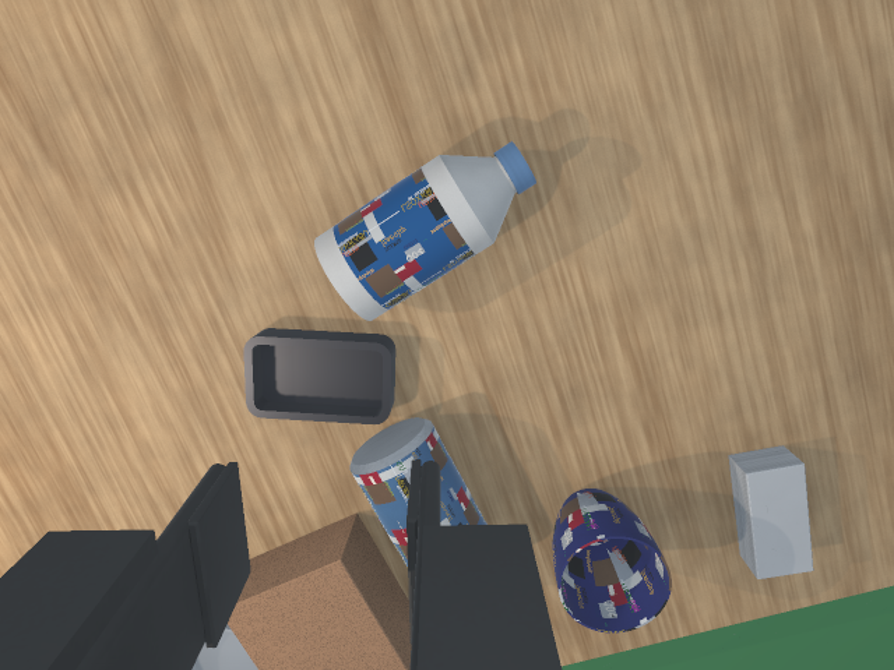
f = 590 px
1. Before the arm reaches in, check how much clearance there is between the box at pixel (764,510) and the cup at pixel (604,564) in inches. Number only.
3
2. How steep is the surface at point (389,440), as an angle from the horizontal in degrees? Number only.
90
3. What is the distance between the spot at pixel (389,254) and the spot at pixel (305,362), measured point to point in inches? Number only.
5
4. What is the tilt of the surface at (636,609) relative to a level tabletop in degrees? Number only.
89
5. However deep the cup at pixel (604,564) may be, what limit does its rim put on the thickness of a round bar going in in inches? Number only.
3
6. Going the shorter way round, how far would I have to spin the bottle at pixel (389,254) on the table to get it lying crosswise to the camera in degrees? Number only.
33
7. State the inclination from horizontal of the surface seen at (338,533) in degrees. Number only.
90
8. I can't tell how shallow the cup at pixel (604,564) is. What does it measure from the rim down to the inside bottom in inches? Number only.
3
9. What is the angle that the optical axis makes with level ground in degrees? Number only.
75
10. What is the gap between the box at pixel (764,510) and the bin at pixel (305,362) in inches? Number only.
10
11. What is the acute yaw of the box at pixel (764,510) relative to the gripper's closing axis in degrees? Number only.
78
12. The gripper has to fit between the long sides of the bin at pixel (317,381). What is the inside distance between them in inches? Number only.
2
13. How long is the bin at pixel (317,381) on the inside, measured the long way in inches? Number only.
4
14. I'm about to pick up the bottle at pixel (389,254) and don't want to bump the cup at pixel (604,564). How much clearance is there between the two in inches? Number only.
7
